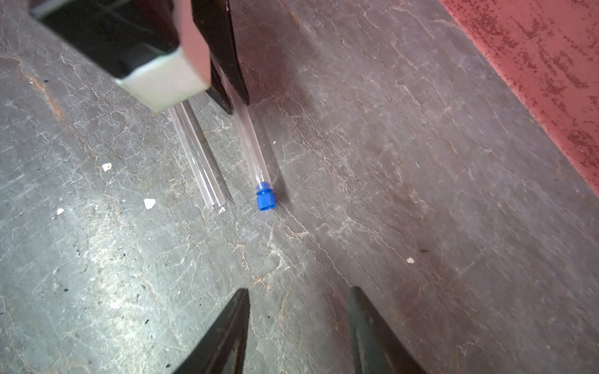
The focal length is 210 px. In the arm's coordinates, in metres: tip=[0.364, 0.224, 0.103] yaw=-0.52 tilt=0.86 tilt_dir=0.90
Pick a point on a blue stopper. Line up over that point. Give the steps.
Blue stopper: pixel (267, 201)
Where the gripper would land: (278, 291)
Error right in the image: about -0.014 m
Error up in the image: about 0.065 m
Image right, in the arm's axes = (cos(yaw), sin(yaw)) = (cos(-0.52), sin(-0.52)) = (0.868, -0.497)
Image up, in the arm's axes = (-sin(yaw), cos(yaw)) = (0.497, 0.868)
Move = error right * image right + error up * image up = -0.014 * (0.868, -0.497) + 0.065 * (0.497, 0.868) = (0.020, 0.063) m
Goal = tip + move = (0.364, 0.224) + (0.020, 0.063) = (0.384, 0.287) m
Length of the move = sqrt(0.020^2 + 0.063^2) = 0.066 m
Lined up before moving (within 0.02 m)? 0.066 >= 0.02, so no
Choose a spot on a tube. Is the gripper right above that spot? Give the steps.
Tube: pixel (179, 112)
Where the gripper would land: (278, 291)
Error right in the image: about -0.104 m
Error up in the image: about 0.148 m
Image right, in the arm's axes = (cos(yaw), sin(yaw)) = (cos(-0.52), sin(-0.52)) = (0.868, -0.497)
Image up, in the arm's axes = (-sin(yaw), cos(yaw)) = (0.497, 0.868)
Move = error right * image right + error up * image up = -0.104 * (0.868, -0.497) + 0.148 * (0.497, 0.868) = (-0.017, 0.180) m
Goal = tip + move = (0.364, 0.224) + (-0.017, 0.180) = (0.347, 0.404) m
Length of the move = sqrt((-0.017)^2 + 0.180^2) = 0.181 m
Lined up (within 0.02 m)? 0.181 >= 0.02, so no
